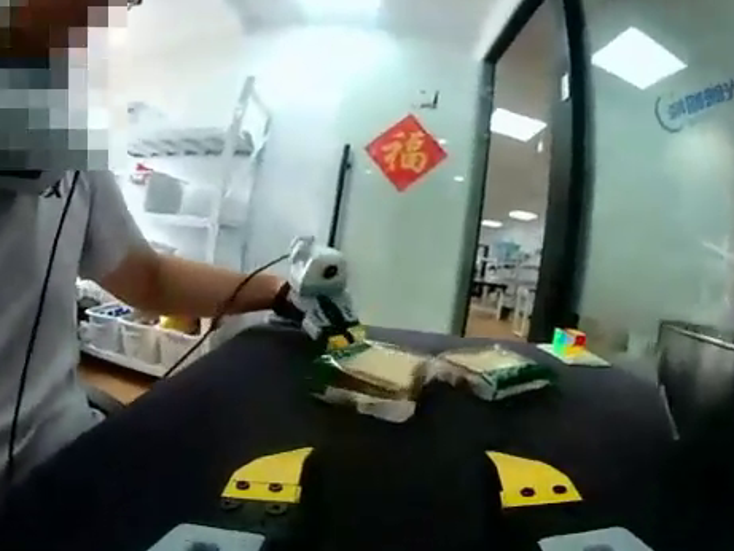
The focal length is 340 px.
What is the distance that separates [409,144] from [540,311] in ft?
4.04

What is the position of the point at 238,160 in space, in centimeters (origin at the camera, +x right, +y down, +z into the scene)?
(-79.2, -70.6, 186.5)

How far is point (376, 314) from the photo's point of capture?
1.79 meters

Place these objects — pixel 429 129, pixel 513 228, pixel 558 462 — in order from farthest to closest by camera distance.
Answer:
pixel 429 129
pixel 513 228
pixel 558 462

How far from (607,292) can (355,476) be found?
0.69 metres

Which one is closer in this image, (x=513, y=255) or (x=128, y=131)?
(x=513, y=255)

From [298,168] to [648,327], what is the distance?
1.80m

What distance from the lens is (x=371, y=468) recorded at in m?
0.19

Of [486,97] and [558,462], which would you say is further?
[486,97]

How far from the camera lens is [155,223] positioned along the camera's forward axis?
1.74 meters

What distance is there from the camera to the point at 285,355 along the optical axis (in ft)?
1.36

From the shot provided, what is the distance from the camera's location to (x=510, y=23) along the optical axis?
1225mm

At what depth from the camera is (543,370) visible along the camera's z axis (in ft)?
1.25

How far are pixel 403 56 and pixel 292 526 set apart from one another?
215.7cm

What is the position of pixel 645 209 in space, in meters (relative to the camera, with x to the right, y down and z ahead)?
(0.544, -0.143, 0.488)

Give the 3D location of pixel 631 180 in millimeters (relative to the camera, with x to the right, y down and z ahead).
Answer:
(553, -214, 533)

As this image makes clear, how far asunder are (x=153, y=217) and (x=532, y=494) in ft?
6.37

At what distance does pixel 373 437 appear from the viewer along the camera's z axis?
23.8 centimetres

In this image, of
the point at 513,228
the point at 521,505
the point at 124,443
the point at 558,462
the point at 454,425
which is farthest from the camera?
the point at 513,228

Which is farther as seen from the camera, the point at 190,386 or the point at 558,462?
the point at 190,386

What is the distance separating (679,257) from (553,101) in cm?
64.4

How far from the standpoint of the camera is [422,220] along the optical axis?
1.71 meters

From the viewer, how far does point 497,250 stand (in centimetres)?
158.2
